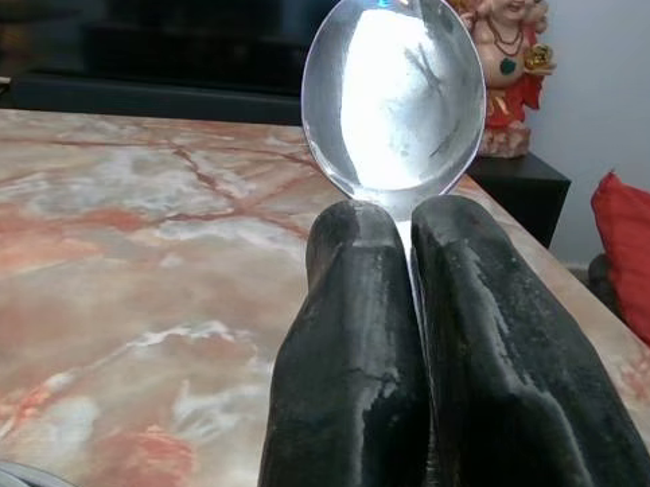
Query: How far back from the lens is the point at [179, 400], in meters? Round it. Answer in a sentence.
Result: From the lens, the point at [179, 400] is about 0.31 meters away.
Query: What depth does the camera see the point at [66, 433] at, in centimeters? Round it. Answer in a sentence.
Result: Measured from the camera, the point at [66, 433] is 28 centimeters away.
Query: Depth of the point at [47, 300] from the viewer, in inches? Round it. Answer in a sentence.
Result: Along the camera's viewing axis, the point at [47, 300] is 15 inches out.
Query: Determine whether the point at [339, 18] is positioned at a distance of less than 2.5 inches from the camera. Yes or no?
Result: no
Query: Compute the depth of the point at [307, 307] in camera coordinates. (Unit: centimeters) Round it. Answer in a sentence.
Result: The estimated depth of the point at [307, 307] from the camera is 7 centimeters.
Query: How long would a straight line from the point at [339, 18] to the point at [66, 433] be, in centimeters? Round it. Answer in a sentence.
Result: The distance separating the point at [339, 18] and the point at [66, 433] is roughly 26 centimeters.
